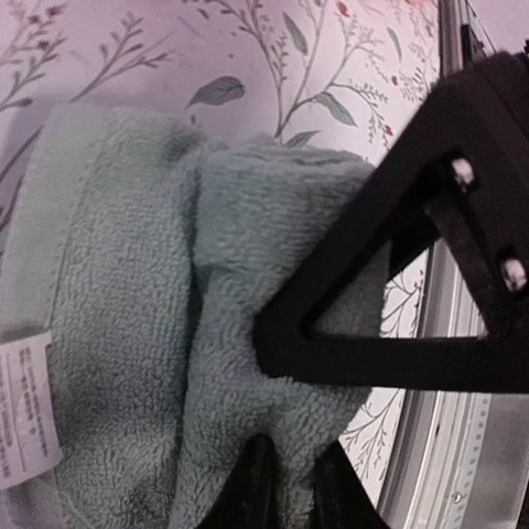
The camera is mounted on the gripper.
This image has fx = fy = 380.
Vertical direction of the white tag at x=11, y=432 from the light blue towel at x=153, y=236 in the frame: down
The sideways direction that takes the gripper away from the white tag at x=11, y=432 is right.
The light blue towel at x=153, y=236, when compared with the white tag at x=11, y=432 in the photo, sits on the right.
